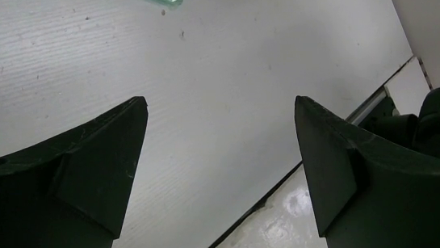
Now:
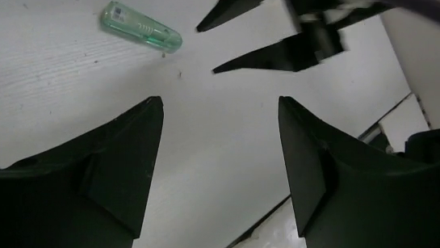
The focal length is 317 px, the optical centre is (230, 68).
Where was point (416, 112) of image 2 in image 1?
[418, 75]
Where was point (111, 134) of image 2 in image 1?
on the gripper
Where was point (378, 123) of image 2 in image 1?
[383, 86]
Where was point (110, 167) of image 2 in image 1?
on the gripper
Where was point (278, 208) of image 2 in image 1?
[291, 174]
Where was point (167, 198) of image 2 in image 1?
[176, 169]
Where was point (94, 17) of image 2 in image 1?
out of view
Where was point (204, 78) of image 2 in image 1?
[209, 39]
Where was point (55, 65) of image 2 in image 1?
[39, 21]
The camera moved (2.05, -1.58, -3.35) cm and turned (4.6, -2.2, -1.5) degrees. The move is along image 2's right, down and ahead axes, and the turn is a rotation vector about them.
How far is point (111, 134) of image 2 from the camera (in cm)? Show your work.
Same point in image 1: it moves with the camera, so can't triangulate
Depth ~ 9.6 cm
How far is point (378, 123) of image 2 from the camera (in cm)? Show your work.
Same point in image 1: (383, 86)
Lens distortion: small
Without the rotation = (383, 86) rotated by (-4.6, 2.2, 1.5) degrees = (399, 117)
Shift in x = 399 - 378 = 21 px
Pixels from centre = 399 - 230 = 169 px
Depth = (focal length * move right - pixels from centre * move ahead) / shift = (317 * 2.05 - 169 * (-3.35)) / 21 = (649.85 - (-566.15)) / 21 = 1216 / 21 = 57.9 cm
